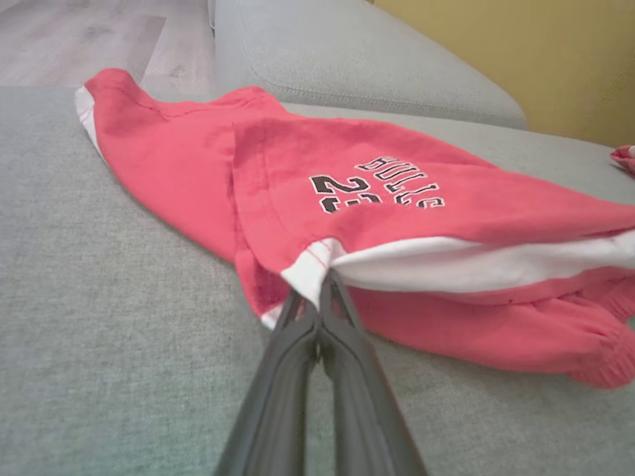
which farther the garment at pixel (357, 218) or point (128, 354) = the garment at pixel (357, 218)
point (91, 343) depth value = 0.111 m
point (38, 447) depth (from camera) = 0.088 m
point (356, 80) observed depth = 0.508 m
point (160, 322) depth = 0.121 m
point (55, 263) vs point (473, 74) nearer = point (55, 263)
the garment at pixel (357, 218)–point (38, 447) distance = 0.133 m
